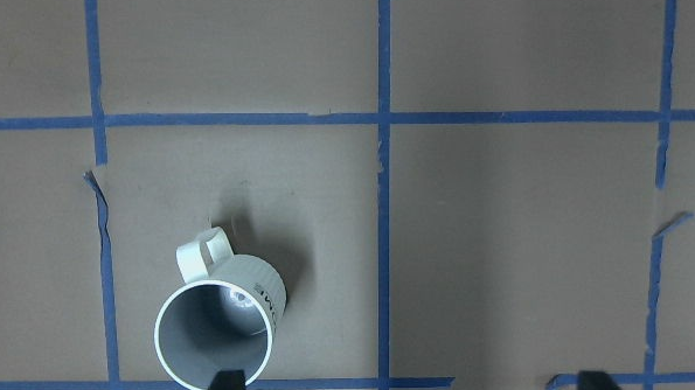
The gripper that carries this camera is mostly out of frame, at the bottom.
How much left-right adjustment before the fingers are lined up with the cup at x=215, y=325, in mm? Something like 137 mm to the left.
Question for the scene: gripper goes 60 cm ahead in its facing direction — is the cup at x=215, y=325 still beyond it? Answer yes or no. No.
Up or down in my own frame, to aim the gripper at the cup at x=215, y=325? It's down in the gripper's frame.
